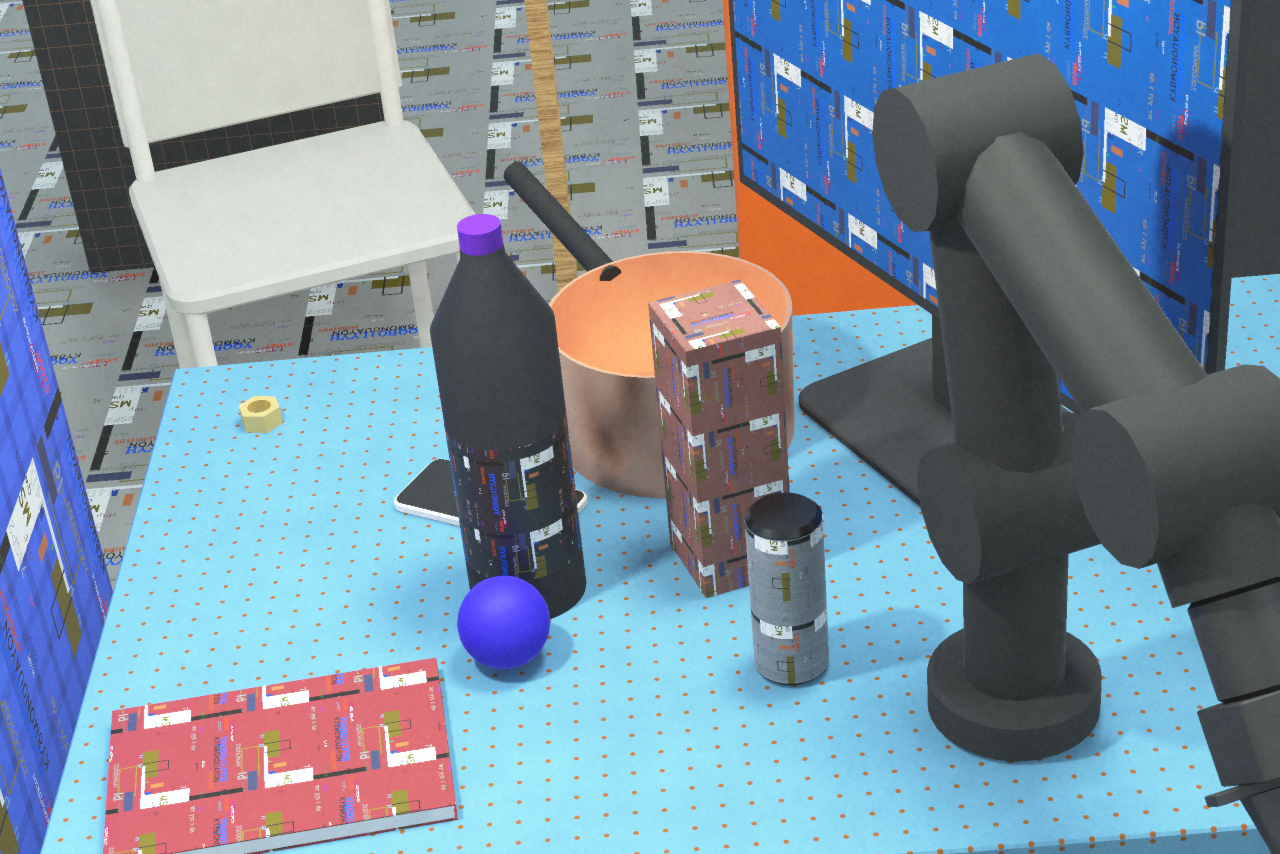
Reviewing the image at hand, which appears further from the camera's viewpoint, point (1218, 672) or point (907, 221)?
point (907, 221)

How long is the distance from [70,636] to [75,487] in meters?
0.14

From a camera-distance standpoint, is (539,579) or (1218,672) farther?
(539,579)

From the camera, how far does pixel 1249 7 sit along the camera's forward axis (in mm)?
1329

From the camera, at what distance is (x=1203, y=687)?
151.8 centimetres

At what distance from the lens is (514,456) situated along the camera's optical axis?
5.110ft

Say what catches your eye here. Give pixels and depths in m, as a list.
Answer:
- nut [260, 414]: 1.883 m
- book [281, 764]: 1.508 m

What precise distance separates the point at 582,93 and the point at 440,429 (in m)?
2.71

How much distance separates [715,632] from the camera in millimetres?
1612

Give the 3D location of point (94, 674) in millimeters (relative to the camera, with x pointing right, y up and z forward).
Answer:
(-401, -182, 1630)

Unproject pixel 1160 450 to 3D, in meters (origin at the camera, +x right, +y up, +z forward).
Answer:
(0.269, -0.012, 1.146)

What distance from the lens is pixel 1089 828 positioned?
1413 millimetres

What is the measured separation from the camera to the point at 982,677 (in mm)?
1472

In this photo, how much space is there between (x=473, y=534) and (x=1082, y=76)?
536mm

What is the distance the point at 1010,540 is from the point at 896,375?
0.50 meters

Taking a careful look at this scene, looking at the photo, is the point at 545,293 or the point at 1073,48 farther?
the point at 545,293

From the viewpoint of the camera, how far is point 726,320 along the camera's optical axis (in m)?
1.56

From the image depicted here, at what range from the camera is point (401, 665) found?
1.59 m
